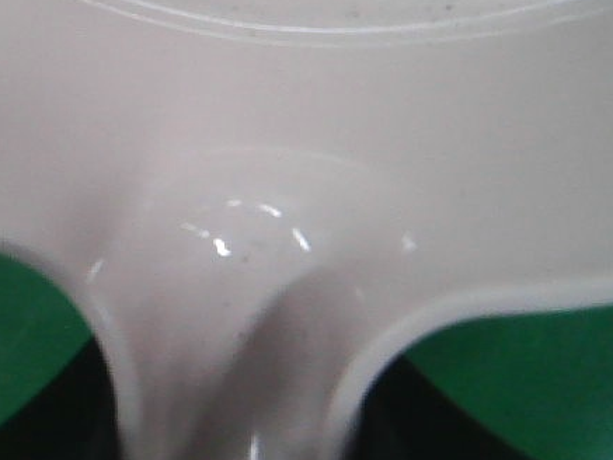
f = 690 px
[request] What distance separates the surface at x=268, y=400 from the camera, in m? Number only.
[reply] 0.095
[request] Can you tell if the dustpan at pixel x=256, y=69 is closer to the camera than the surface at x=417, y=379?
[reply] Nope
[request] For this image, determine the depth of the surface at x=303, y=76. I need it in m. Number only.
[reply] 0.118
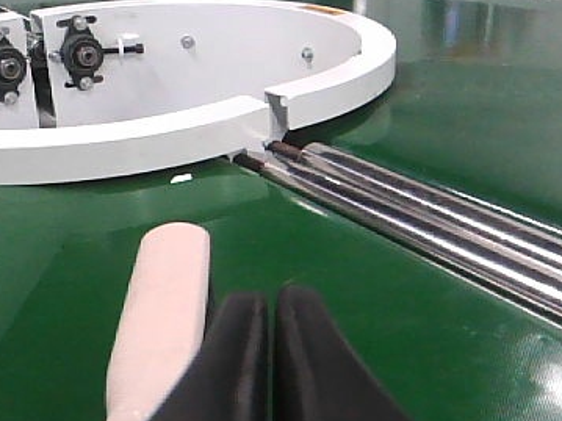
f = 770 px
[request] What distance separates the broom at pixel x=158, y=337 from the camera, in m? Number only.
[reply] 0.332
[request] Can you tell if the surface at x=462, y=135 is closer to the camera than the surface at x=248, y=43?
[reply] Yep
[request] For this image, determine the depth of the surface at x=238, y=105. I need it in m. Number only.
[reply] 0.665
